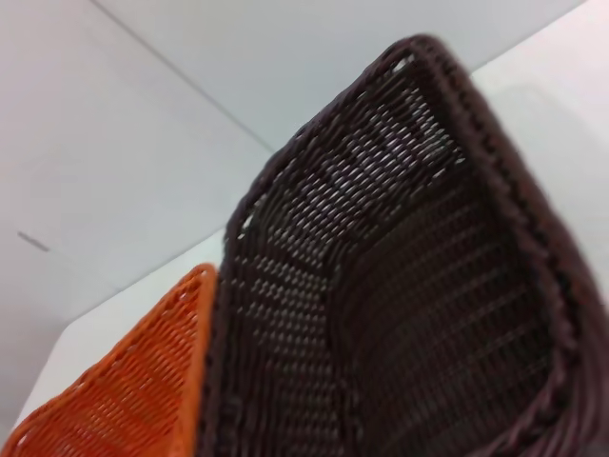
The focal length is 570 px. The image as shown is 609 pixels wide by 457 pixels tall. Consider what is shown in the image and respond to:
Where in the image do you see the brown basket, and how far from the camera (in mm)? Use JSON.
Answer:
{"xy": [409, 286], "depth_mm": 372}

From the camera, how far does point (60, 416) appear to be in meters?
0.514

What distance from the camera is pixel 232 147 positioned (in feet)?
1.971

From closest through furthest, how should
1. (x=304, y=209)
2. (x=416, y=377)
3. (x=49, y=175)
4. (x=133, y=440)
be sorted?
(x=416, y=377) → (x=304, y=209) → (x=133, y=440) → (x=49, y=175)

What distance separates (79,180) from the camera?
683 millimetres

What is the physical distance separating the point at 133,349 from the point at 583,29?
1.378ft

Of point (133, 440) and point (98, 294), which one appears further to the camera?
point (98, 294)

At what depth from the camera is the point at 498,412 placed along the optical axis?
0.275 meters

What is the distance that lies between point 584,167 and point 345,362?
0.188 m

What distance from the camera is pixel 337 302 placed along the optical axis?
0.410m

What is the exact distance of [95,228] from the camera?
2.465 feet

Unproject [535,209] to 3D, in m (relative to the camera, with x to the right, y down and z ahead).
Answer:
(0.089, -0.008, 0.231)

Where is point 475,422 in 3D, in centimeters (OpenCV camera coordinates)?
(7.9, 9.3, 28.1)

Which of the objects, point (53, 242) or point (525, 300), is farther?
point (53, 242)

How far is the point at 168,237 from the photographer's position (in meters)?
0.742

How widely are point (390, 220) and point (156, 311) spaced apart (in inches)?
7.73

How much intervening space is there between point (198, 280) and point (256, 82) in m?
0.208

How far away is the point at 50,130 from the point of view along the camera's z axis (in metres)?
0.626

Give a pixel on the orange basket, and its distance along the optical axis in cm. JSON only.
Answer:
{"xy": [133, 400], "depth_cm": 49.5}
